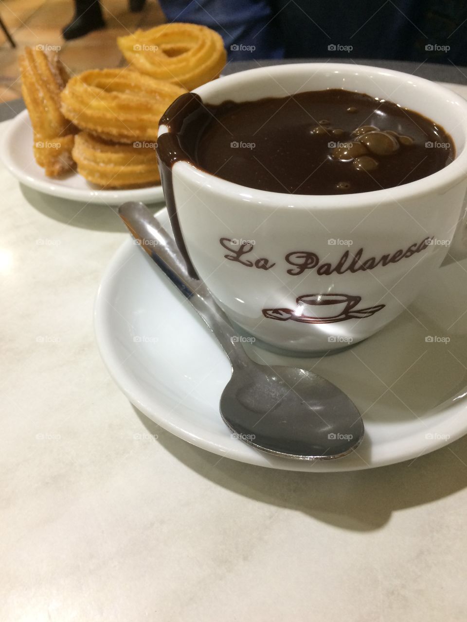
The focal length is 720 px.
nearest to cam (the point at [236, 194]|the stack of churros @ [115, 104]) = the point at [236, 194]
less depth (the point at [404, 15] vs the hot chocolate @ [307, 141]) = the hot chocolate @ [307, 141]
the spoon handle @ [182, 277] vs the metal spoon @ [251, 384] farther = the spoon handle
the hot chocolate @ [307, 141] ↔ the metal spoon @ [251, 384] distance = 7 cm
